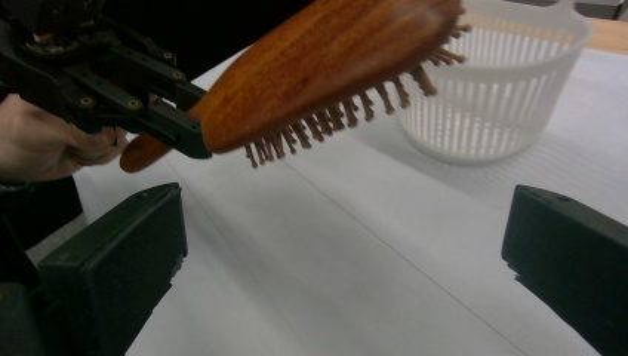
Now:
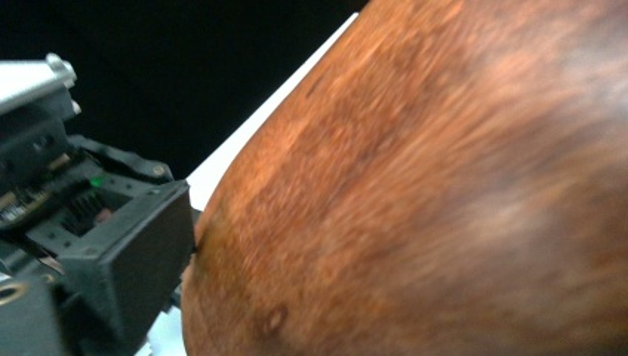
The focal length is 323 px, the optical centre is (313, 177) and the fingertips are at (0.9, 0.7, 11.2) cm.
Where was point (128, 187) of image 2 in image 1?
[143, 60]
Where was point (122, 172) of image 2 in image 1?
[137, 49]
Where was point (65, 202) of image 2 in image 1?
[89, 57]
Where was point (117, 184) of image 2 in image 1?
[134, 55]
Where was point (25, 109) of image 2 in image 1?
out of view
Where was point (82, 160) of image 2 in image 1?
[106, 29]
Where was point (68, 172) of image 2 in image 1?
[97, 34]
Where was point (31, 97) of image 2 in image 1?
out of view
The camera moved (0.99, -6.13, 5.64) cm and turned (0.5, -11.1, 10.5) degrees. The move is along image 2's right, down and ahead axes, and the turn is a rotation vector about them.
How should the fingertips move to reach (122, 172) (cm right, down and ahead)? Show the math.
Same point in image 1: (137, 49)
Lens distortion: small
Corrected for the turn = (137, 49) rotated by (-0.5, 11.1, -10.5) degrees = (194, 89)
Disparity in y = 89 - 172 = -83 px
Pixels from centre = 89 - 177 = -88 px
Depth = (focal length * move down - pixels from centre * move ahead) / disparity = (323 * (-6.13) - (-88) * 5.64) / (-83) = (-1979.99 - (-496.32)) / (-83) = -1483.67 / (-83) = 17.9 cm
Right of the camera = (x - centre x) * depth / focal length = (122 - 313) * 17.9 / 323 = -10.6 cm
Down from the camera = (y - centre y) * depth / focal length = (172 - 177) * 17.9 / 323 = -0.3 cm
Offset = (right, down, depth) - fingertips = (-10.6, -0.3, 17.9) - (0.9, 0.7, 11.2) = (-11.5, -1.0, 6.7) cm
Between the fingers? no
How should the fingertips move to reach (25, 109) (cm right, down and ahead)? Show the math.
Same point in image 1: out of view, so can't triangulate
Estimated depth: about 13.8 cm
Right of the camera = (x - centre x) * depth / focal length = (25 - 313) * 13.8 / 323 = -12.3 cm
Down from the camera = (y - centre y) * depth / focal length = (109 - 177) * 13.8 / 323 = -2.9 cm
Offset = (right, down, depth) - fingertips = (-12.3, -2.9, 13.8) - (0.9, 0.7, 11.2) = (-13.2, -3.6, 2.6) cm
Between the fingers? no
